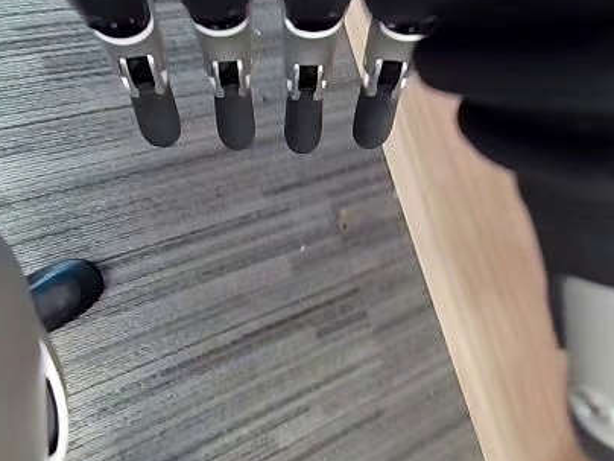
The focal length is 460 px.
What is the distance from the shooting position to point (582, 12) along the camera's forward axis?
0.042m

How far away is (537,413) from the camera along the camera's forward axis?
2.403 ft

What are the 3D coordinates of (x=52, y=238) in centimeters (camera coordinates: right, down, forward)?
(-30.0, 0.9, 53.2)

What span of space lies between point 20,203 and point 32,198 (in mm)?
13

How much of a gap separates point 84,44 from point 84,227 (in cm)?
22.9

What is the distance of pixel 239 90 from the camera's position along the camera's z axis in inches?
5.63

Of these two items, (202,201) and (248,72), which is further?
(202,201)

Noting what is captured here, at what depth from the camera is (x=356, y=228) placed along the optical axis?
2.300ft

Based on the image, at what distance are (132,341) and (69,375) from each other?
7.7cm

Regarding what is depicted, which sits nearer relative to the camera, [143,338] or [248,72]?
[248,72]

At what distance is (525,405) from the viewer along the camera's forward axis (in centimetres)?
72.4

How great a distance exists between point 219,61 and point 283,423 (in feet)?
1.913

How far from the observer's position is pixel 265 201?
2.111ft

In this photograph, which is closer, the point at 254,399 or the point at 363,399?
the point at 254,399

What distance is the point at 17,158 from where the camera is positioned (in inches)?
20.61

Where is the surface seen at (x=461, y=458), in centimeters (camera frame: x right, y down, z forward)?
(24.0, 35.6, 73.9)

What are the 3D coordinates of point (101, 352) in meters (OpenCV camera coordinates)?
(-0.245, 0.144, 0.542)

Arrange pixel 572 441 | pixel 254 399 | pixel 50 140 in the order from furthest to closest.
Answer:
pixel 572 441, pixel 254 399, pixel 50 140

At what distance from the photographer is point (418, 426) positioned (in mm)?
712

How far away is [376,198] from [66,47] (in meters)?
0.470

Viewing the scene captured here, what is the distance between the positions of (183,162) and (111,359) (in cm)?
26.1

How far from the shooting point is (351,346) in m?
0.679

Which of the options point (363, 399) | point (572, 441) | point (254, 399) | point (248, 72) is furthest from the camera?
point (572, 441)
